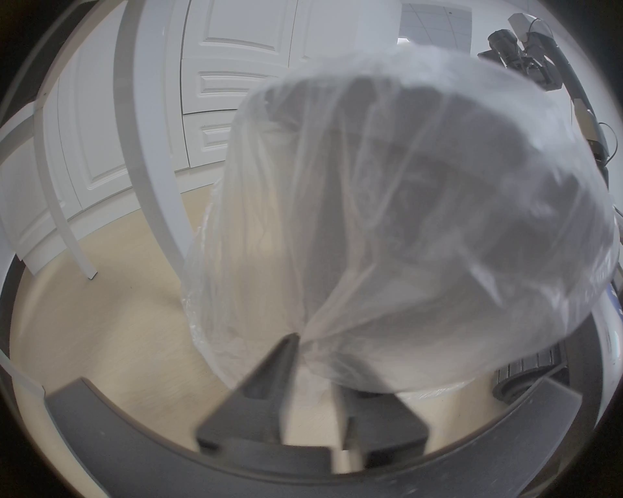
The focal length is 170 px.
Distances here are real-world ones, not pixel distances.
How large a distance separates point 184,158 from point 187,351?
0.579m

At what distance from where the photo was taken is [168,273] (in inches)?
10.12

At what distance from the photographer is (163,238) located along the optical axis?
0.108 meters

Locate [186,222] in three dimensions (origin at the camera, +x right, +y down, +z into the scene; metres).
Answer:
(-0.105, -0.023, 0.121)

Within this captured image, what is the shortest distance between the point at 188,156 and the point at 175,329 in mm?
546

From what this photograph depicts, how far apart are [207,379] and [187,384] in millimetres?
28

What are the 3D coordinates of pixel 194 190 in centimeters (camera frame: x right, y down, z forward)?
(-43.2, -22.0, 52.8)

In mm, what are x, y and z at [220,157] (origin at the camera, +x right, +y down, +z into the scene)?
(-336, -342, 526)

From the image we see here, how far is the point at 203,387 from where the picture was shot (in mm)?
142

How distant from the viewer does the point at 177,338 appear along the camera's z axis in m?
0.177

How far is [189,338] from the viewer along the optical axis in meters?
0.182

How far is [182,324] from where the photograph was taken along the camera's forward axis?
19.5cm

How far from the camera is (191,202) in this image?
0.457m

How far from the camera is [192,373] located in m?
0.151

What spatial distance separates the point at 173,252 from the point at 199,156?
0.550m

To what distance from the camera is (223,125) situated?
1.504 feet

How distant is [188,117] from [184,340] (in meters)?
0.607
